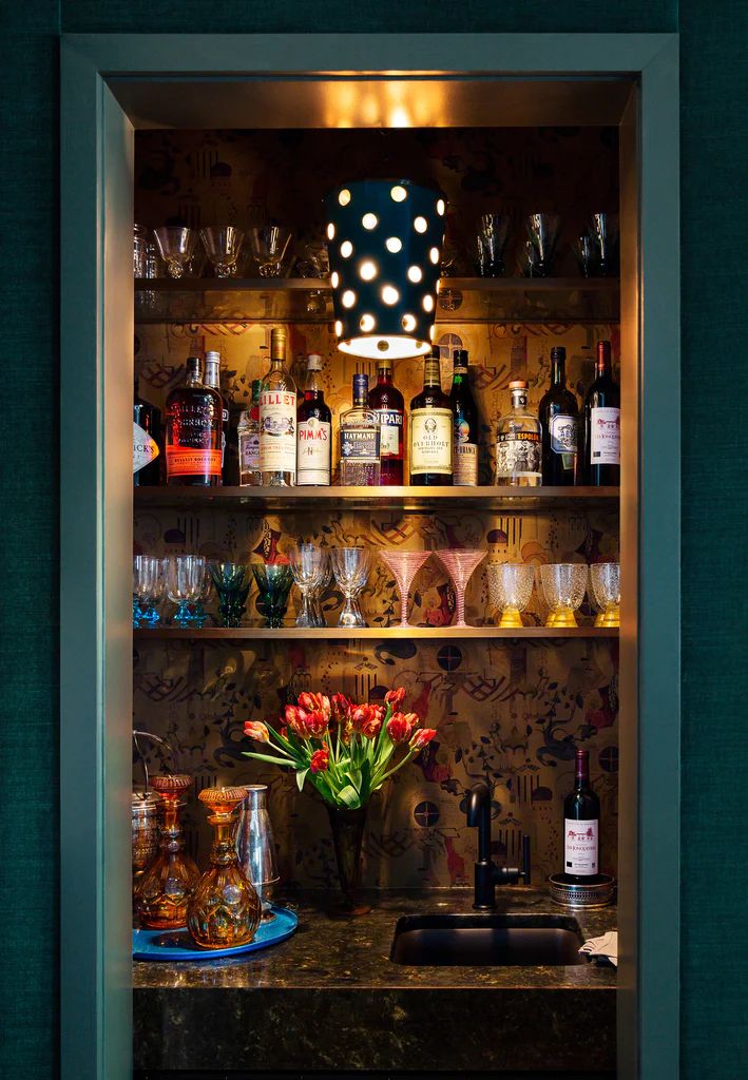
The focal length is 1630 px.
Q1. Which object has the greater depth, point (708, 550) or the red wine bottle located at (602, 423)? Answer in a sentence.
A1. The red wine bottle located at (602, 423) lies farther out.

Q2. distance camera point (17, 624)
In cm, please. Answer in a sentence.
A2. I'd say 246 centimeters.

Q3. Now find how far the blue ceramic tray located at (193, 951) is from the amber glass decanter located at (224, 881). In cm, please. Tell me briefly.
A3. Looks like 14 centimeters.

